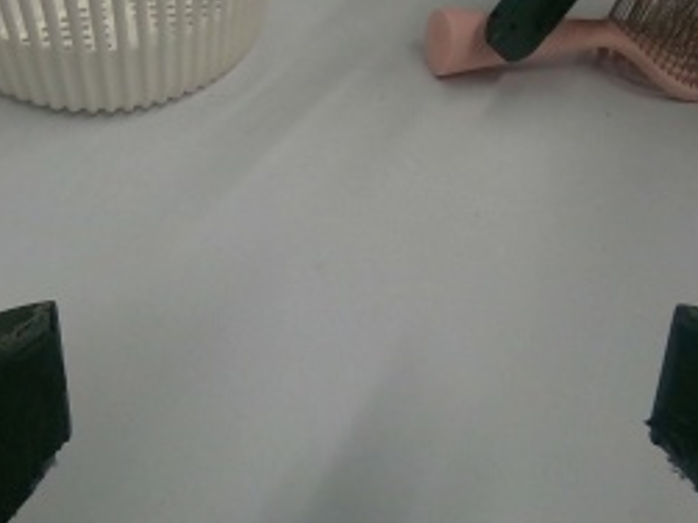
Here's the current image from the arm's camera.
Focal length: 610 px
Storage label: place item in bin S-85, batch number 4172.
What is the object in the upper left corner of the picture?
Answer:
It is an off-white, ribbed container resembling a basket.
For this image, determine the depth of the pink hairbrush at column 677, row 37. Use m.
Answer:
It's about 0.344 m away.
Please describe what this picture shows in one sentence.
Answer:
The picture shows a pale, plain surface with part of a ribbed off-white container and a pink brush near the top, a dark green object over the brush, and dark gripper fingers at the left and right edges.
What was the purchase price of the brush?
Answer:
The purchase price of the brush cannot be determined from the photo.
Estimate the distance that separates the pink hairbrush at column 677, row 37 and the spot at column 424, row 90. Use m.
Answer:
About 0.153 m.
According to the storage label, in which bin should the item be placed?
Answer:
The item should be placed in bin S-85.
